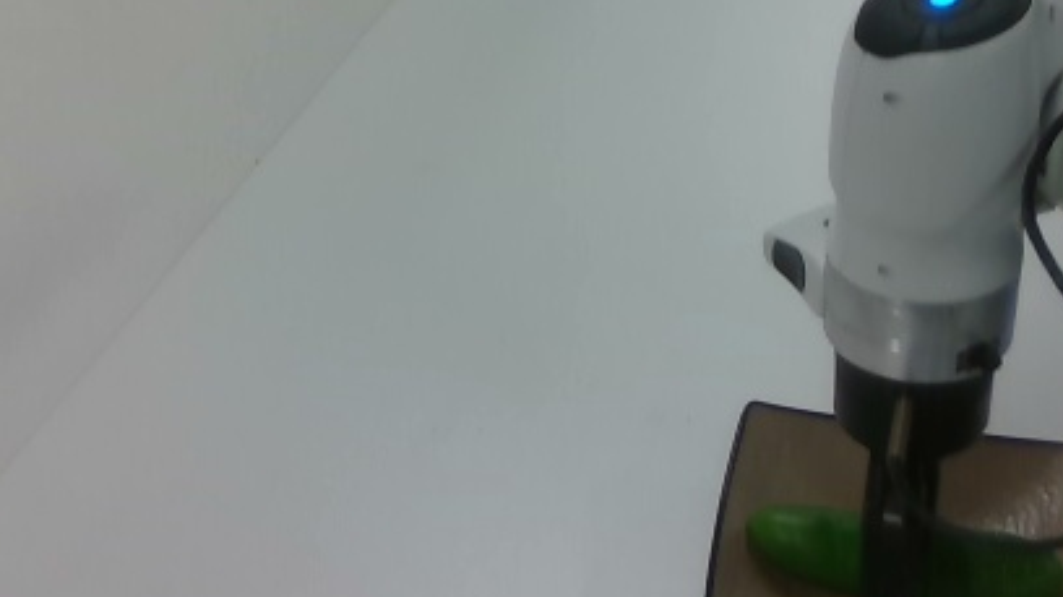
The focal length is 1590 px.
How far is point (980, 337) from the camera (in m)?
0.72
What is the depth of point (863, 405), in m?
0.76
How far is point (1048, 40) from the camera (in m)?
0.67
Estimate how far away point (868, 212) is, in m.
0.69
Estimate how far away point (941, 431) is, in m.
0.75
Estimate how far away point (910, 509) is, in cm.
77.5
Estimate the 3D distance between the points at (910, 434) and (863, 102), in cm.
17.9
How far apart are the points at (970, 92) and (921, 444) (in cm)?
19.5
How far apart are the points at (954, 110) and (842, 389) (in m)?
0.18
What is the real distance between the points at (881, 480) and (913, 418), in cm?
4.4
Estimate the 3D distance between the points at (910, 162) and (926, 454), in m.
0.17
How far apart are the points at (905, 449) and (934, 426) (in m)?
0.02
